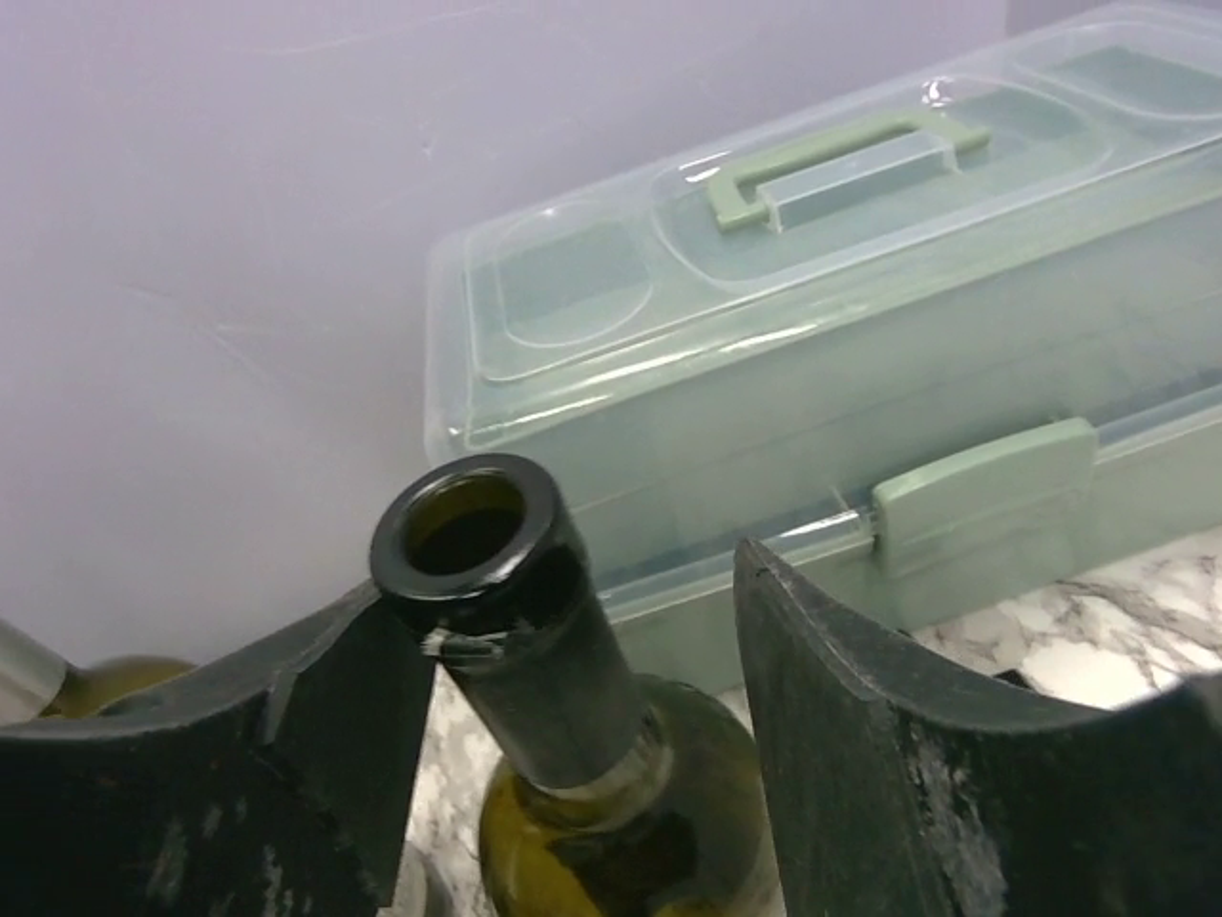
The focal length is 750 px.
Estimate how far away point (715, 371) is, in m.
0.267
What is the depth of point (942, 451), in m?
0.303
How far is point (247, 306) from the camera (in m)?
0.401
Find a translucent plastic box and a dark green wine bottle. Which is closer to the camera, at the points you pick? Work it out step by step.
Translucent plastic box: at (898, 333), depth ~ 26.9 cm
Dark green wine bottle: at (625, 810), depth ~ 13.8 cm
Depths: 13.8 < 26.9
Closer: dark green wine bottle
